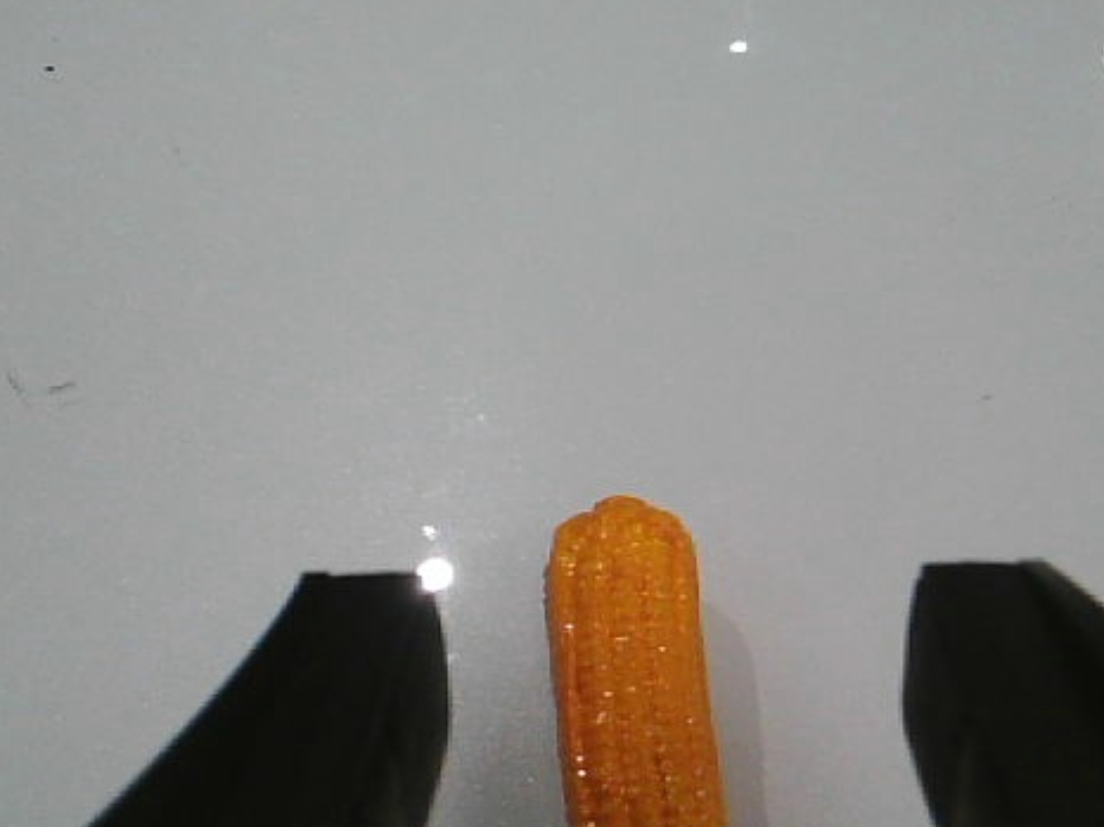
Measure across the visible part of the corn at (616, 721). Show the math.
Real size ≈ 4.1 cm
Endpoints: (558, 729), (711, 710)
Apparent size = √((711 − 558)² + (729 − 710)²) = 154 px
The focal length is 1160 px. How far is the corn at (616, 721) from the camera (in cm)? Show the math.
Distance = focal length × real size ÷ apparent size = 1160 × 4.1 ÷ 154 = 30.9 cm
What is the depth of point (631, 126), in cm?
51.7
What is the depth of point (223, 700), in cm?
9.3
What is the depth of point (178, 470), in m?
0.425
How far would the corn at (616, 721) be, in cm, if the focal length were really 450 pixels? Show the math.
Distance = focal length × real size ÷ apparent size = 450 × 4.1 ÷ 154 = 12.0 cm
